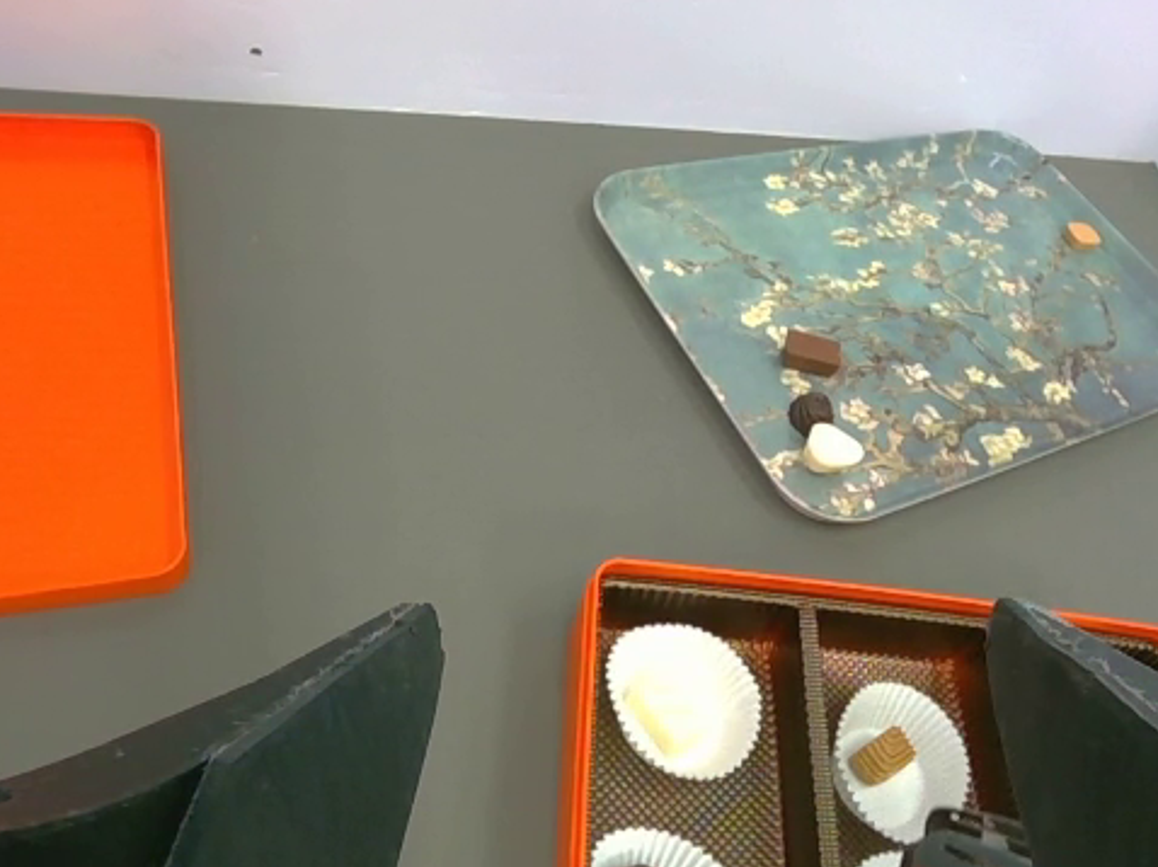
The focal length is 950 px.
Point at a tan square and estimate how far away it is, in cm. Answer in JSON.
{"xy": [883, 754], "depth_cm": 44.4}
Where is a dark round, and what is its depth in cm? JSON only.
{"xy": [810, 410], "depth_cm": 57.4}
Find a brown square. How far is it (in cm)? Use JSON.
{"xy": [812, 352], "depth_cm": 60.2}
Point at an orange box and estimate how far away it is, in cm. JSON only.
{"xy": [577, 841], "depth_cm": 36.3}
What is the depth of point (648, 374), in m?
0.574
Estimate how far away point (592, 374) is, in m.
0.561
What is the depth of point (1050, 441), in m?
0.641
